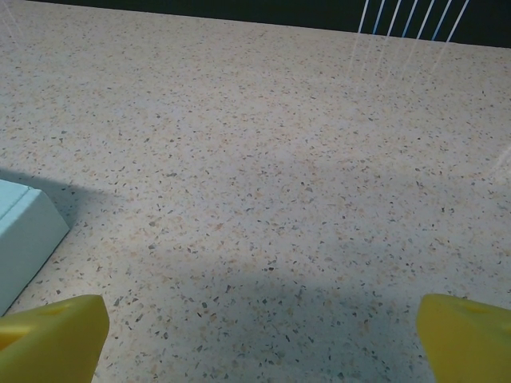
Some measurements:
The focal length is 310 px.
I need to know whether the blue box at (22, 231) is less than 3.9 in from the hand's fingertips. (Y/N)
N
